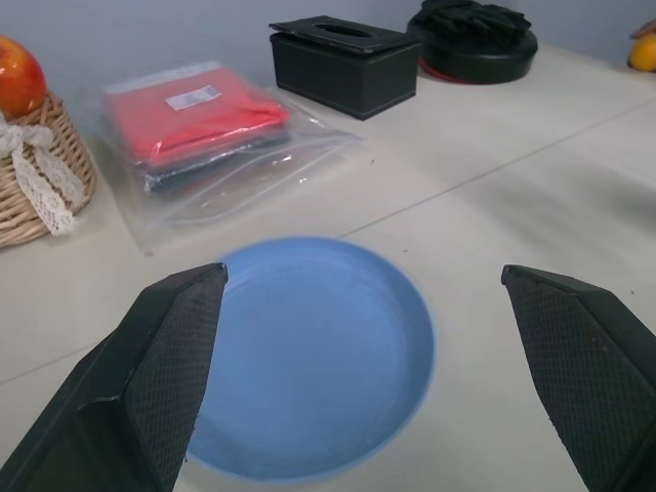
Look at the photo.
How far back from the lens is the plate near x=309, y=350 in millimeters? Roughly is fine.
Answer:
roughly 280 mm
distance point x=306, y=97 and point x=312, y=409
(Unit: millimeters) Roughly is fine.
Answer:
roughly 490 mm
